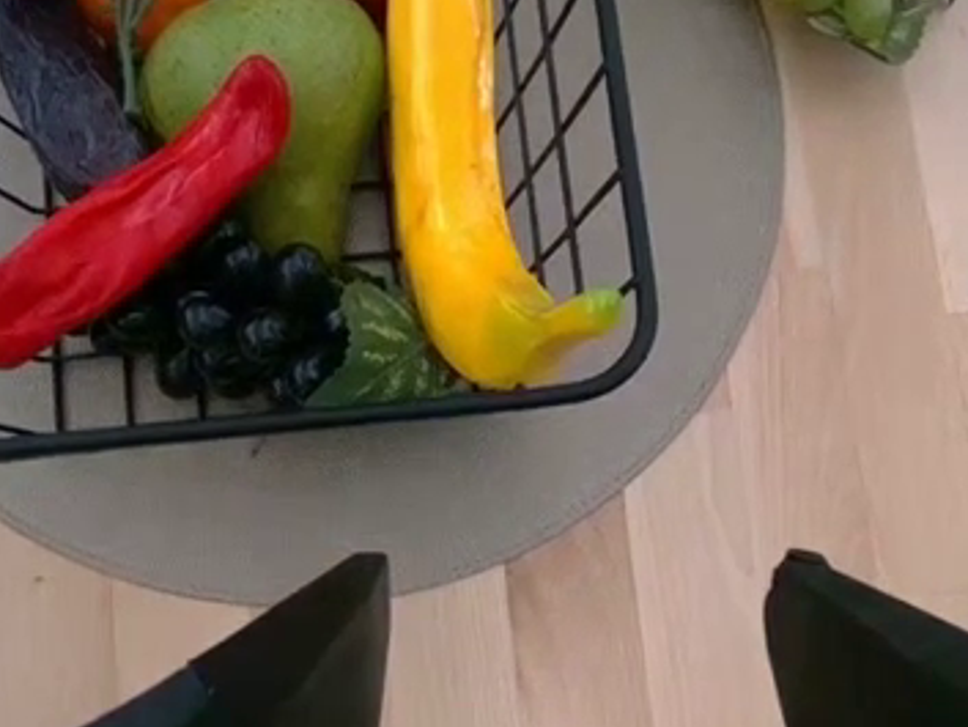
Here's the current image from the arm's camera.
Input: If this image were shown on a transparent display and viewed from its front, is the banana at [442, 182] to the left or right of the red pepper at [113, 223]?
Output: Right.
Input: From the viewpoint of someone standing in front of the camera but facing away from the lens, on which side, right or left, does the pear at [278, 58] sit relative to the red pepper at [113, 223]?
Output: Right.
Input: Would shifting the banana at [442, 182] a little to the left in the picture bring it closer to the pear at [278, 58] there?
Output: Yes.
